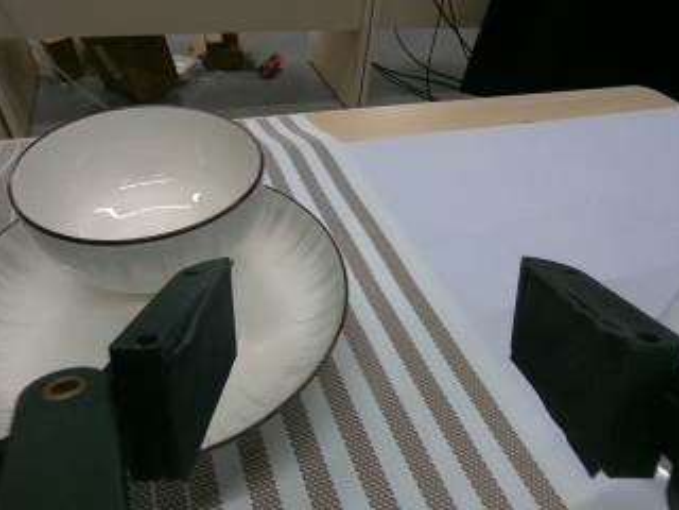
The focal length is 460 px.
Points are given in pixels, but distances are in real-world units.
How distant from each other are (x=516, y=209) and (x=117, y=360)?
33.1cm

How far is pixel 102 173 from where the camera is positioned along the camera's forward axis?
243 millimetres

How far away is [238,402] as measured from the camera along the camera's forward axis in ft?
0.668

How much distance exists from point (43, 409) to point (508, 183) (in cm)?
36.6

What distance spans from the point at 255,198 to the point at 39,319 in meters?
0.125

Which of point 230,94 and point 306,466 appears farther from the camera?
point 230,94

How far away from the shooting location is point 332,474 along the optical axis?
195mm

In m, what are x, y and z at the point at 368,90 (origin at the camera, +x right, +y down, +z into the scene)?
(0.125, -0.715, 1.999)

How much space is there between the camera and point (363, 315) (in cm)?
26.0

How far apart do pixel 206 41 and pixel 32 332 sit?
6.969 feet

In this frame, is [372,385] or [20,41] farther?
[20,41]

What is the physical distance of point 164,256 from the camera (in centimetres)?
19.0

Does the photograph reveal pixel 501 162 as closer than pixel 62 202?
No

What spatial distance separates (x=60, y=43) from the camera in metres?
1.755

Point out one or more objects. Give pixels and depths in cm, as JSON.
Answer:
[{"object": "white dark-rimmed bowl", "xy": [136, 192], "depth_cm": 25.4}, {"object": "white dark-rimmed plate", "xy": [283, 309], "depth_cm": 24.8}, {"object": "brown-and-white striped placemat", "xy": [399, 383], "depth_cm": 23.0}]

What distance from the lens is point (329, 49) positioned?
195.4 centimetres

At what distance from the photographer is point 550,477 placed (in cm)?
20.4

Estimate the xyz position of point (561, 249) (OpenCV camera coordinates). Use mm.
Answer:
(154, -4, 319)
